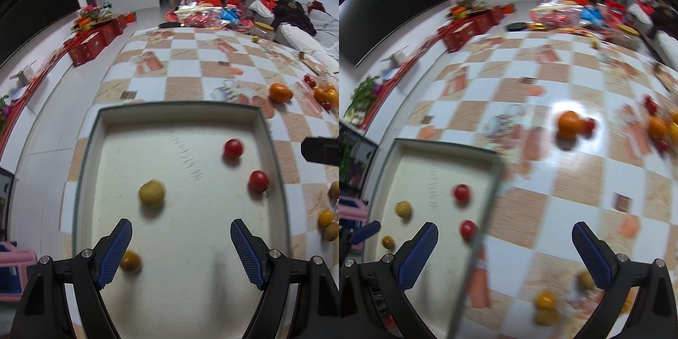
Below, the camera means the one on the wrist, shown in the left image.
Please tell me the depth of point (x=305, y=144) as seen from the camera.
8.3 centimetres
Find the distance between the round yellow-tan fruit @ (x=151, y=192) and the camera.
14.5 centimetres
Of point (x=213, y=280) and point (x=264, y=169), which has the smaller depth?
point (x=213, y=280)
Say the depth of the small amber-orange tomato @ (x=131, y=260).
12.8 centimetres
